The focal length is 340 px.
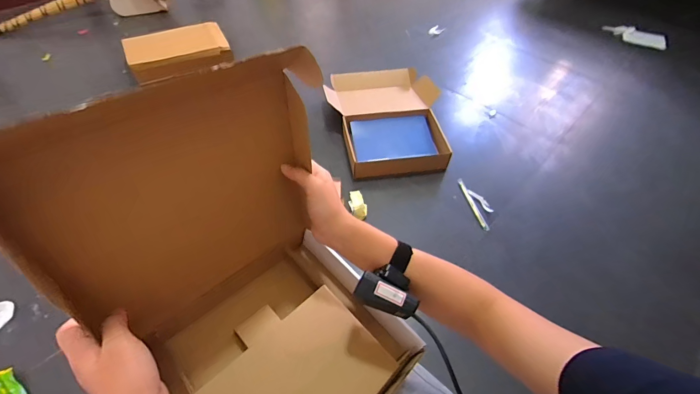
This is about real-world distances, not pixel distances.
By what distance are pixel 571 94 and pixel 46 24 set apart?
274.2 cm

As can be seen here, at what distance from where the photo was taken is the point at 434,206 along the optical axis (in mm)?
1193

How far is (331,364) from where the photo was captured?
0.41 metres

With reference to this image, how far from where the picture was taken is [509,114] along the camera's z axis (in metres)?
1.46

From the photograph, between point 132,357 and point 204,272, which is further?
point 204,272

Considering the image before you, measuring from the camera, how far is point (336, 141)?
1.39 m

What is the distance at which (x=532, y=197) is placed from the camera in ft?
3.75

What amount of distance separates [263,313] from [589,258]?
3.513 feet

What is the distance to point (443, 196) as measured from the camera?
1.20 m

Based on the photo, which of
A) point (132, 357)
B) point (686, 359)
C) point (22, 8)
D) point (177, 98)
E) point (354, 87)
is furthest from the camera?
point (22, 8)

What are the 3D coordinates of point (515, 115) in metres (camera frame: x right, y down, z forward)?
(0.710, -0.351, 1.457)

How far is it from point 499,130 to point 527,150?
0.14 m

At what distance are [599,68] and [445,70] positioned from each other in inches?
29.15

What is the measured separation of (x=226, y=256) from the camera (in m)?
0.43

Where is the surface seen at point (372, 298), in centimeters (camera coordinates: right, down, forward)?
(2.5, 11.2, 37.5)

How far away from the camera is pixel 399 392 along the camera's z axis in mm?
456

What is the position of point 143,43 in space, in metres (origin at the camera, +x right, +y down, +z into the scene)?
(-0.956, -0.709, 1.568)

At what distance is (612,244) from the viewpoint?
3.472 ft

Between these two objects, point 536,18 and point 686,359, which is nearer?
point 686,359

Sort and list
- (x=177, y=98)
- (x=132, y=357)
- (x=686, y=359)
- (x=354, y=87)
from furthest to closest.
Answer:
1. (x=354, y=87)
2. (x=686, y=359)
3. (x=177, y=98)
4. (x=132, y=357)

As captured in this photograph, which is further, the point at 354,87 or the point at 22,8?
the point at 22,8

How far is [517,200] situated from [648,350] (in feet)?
1.89

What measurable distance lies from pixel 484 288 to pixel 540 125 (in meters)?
1.30
